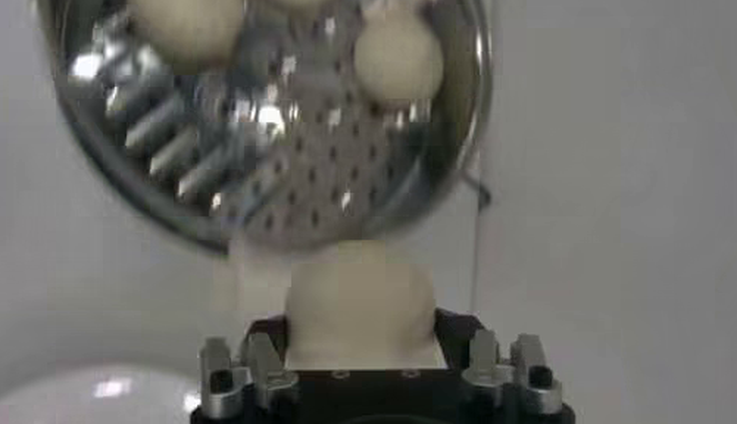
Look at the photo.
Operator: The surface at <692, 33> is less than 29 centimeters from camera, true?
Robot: no
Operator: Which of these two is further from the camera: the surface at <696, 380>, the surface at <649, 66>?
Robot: the surface at <649, 66>
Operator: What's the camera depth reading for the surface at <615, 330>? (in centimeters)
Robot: approximately 42.7 centimeters
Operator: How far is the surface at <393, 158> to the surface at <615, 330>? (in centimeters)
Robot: approximately 24.3 centimeters
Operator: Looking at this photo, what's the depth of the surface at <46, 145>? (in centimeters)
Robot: approximately 41.8 centimeters
